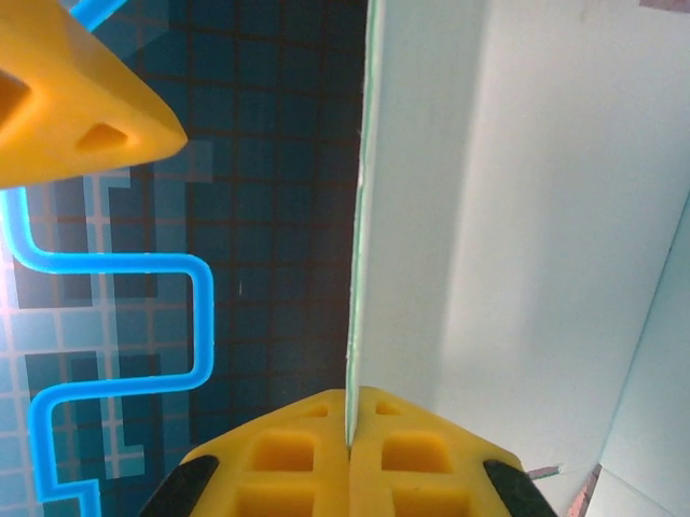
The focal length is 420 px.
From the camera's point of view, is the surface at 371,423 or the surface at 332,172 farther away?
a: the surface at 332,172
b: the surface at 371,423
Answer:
a
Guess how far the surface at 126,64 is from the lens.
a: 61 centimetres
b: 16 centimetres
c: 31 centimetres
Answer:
c
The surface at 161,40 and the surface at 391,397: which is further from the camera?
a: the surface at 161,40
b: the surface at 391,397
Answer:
a
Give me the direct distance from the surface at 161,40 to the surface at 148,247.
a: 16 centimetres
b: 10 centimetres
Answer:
a
